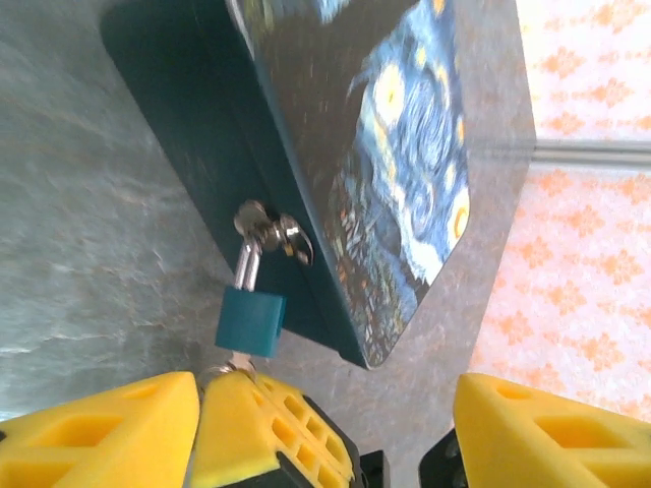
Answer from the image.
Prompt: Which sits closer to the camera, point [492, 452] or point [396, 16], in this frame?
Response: Point [492, 452]

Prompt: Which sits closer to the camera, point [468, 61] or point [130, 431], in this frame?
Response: Point [130, 431]

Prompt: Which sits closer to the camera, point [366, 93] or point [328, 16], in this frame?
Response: Point [328, 16]

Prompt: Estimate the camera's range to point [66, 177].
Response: Around 13.9 cm

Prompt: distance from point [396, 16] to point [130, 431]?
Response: Around 15.3 cm

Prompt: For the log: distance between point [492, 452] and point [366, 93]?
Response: Around 11.5 cm

